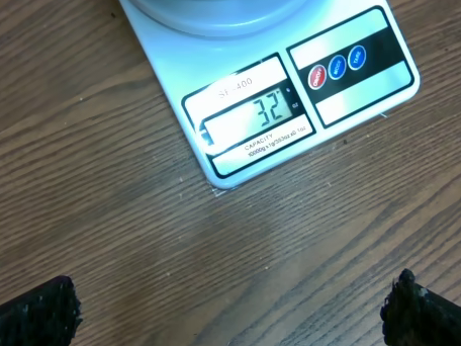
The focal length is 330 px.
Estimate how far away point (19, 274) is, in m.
0.21
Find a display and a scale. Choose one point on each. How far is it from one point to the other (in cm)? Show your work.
Display: at (227, 128), depth ≈ 20.3 cm
Scale: at (281, 68), depth ≈ 20.4 cm
Offset in the image plane ≈ 5.1 cm
Depth offset = 20.4 - 20.3 = 0.1 cm
Distance = sqrt(offset in the image plane^2 + depth offset^2) = sqrt(5.1^2 + 0.1^2) = 5.1 cm
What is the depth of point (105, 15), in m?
0.23
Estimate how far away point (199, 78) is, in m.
0.20
